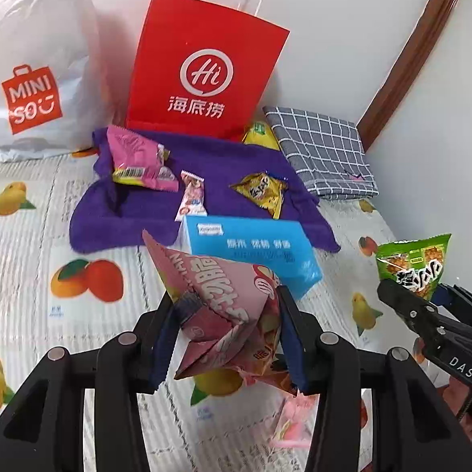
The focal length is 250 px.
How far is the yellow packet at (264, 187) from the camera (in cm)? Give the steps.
True size ~ 4.9 cm
Edge pixels: (254, 202), (272, 177)
Size in pixels = sqrt((272 - 254)**2 + (202 - 177)**2) = 31 px
Distance = focal length * true size / size in pixels = 250 * 4.9 / 31 = 39.5 cm
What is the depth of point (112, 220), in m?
0.246
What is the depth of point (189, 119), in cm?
39.4
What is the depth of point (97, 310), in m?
0.213
